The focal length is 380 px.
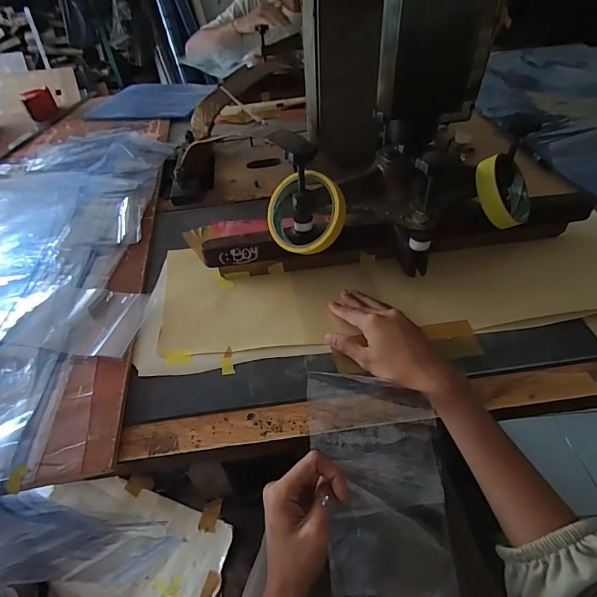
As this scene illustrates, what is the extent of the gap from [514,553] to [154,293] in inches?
17.52

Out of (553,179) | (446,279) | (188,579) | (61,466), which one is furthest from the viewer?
(188,579)

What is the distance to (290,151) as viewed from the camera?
389 millimetres

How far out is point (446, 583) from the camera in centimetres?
28.2

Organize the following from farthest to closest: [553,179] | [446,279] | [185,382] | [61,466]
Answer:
[553,179] > [446,279] > [185,382] > [61,466]

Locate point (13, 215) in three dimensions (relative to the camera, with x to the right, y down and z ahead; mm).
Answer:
(-473, -137, 611)

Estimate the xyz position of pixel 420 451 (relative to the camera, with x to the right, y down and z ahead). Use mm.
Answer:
(106, 133, 332)

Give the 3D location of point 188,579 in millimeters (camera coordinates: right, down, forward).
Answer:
(-291, 740, 982)

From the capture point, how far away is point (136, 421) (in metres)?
0.357

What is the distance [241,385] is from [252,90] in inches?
34.43

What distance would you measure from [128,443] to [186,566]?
896 mm

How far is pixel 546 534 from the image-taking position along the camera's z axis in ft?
0.907

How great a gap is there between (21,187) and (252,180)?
0.396 meters

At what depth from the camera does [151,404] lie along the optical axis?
0.369 metres

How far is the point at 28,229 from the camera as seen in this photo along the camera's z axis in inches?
22.87

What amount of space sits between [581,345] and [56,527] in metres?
0.548

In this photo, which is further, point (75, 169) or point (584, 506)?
point (584, 506)

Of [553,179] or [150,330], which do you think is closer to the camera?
[150,330]

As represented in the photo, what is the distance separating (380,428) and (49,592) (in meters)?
1.176

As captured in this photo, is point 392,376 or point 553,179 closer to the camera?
point 392,376

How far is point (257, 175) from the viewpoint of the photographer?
71.3 centimetres

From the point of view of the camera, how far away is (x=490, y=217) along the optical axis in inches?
16.95

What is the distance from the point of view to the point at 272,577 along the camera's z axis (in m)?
0.283
